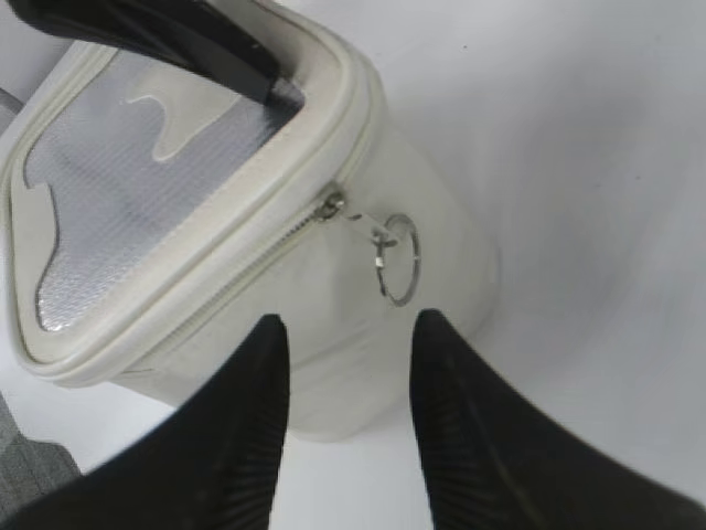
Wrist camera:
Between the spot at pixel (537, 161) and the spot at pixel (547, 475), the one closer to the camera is the spot at pixel (547, 475).
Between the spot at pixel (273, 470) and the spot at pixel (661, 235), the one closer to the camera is the spot at pixel (273, 470).
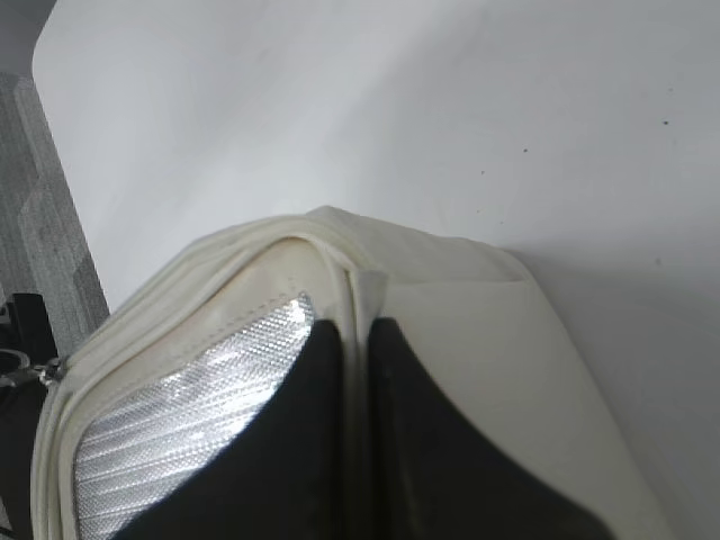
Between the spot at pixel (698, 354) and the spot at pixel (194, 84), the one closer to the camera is the spot at pixel (698, 354).
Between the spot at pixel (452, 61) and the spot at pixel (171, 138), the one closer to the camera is the spot at pixel (452, 61).
